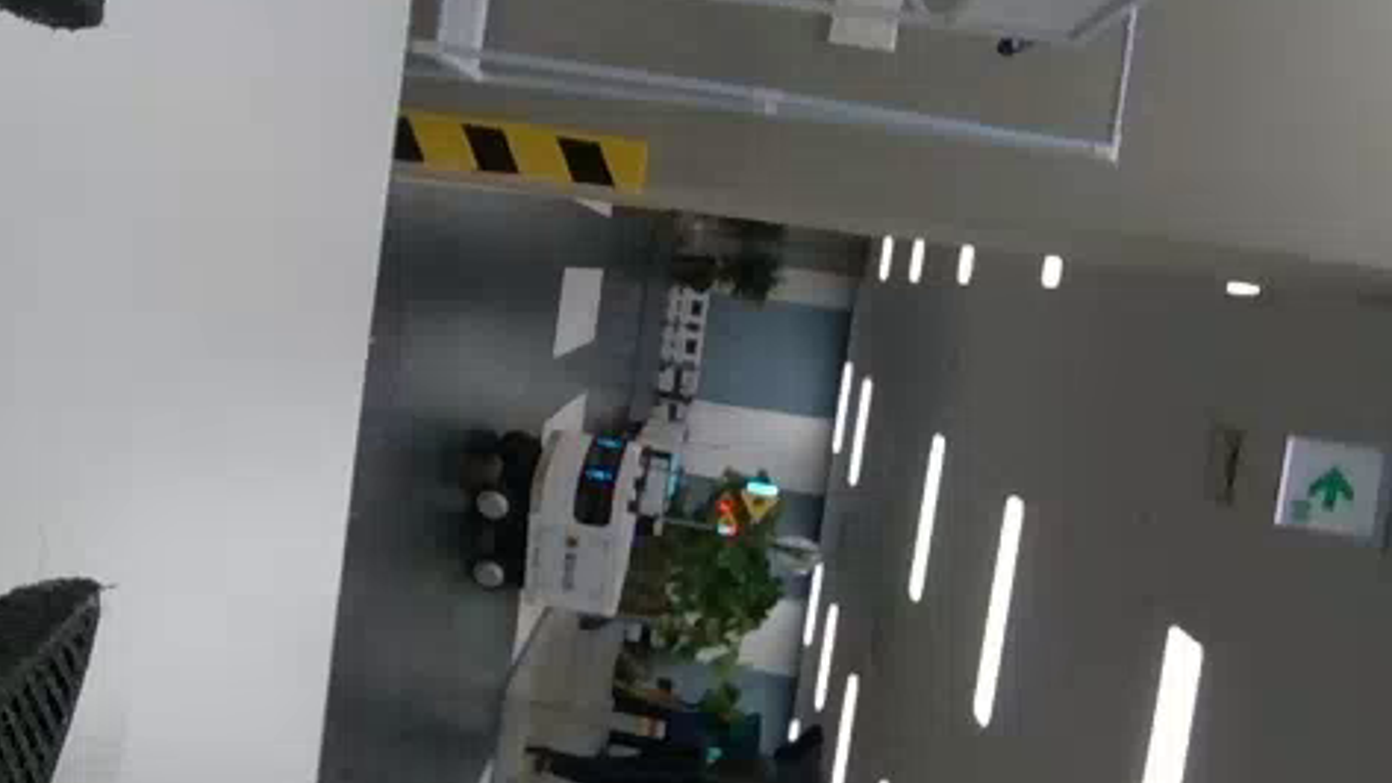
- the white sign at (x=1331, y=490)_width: 24.6 centimetres
